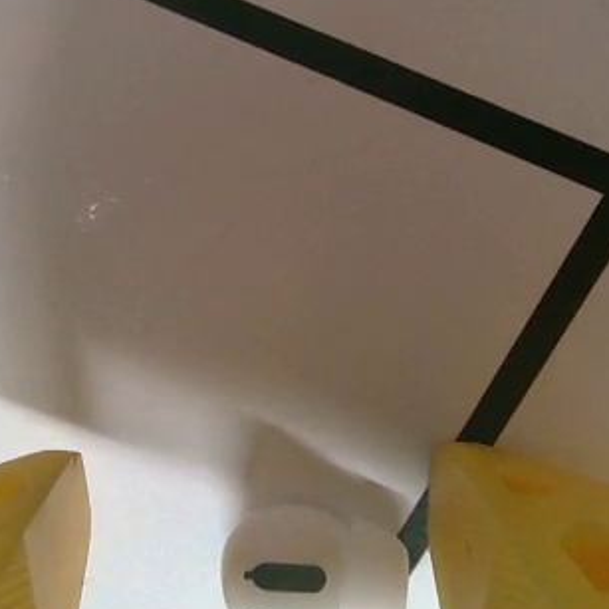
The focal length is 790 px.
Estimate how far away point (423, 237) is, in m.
0.083
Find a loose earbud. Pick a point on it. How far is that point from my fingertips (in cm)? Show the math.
Where the fingertips would meet: pixel (256, 487), depth: about 9.3 cm
Loose earbud: pixel (314, 574), depth: about 8.9 cm
Ahead = object depth - fingertip depth = 8.9 - 9.3 = -0.4 cm
Right of the fingertips: about 0.6 cm
Down from the fingertips: about 0.8 cm
Straight-line distance = sqrt(ahead^2 + right^2 + down^2) = sqrt((-0.4)^2 + 0.6^2 + 0.8^2) = 1.1 cm
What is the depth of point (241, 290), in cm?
9.1
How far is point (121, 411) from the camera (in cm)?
10.2
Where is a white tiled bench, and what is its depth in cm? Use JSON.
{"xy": [203, 171], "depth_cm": 8.7}
